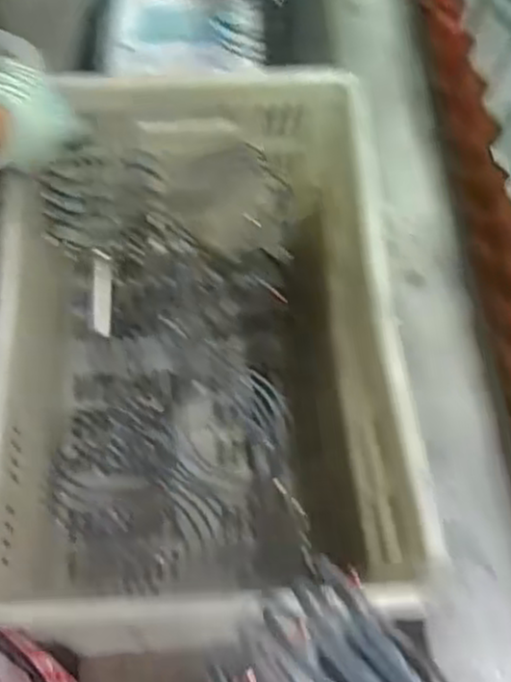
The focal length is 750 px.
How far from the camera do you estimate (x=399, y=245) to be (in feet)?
2.38

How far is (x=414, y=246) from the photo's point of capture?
0.73 meters

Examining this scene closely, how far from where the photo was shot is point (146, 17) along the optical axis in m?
1.15

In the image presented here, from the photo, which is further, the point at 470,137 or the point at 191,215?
the point at 191,215

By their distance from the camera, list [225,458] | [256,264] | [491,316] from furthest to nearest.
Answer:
[256,264], [225,458], [491,316]

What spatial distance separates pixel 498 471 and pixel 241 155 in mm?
387

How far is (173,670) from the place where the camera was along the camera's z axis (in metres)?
0.70

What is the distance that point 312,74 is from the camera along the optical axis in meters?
0.70

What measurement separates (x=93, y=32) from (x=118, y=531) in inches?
34.10

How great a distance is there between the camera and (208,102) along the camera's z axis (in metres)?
0.70

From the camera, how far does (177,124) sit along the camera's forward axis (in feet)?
2.40

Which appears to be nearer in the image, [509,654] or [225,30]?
[509,654]

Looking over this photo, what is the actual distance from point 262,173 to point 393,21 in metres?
0.27

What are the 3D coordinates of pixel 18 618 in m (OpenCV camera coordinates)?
(-0.150, 0.176, 0.459)

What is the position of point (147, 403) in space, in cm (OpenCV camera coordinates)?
(-11.6, 6.6, 78.8)

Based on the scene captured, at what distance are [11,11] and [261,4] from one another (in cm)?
43.9

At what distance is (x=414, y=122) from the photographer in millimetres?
788

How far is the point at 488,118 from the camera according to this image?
0.72 meters

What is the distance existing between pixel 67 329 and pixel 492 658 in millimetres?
521

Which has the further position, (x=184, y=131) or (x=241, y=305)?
(x=241, y=305)

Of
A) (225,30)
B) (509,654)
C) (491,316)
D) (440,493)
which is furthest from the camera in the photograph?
(225,30)

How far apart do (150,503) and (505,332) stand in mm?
369

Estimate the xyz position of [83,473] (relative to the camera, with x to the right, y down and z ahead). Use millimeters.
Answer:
(-175, 134, 741)
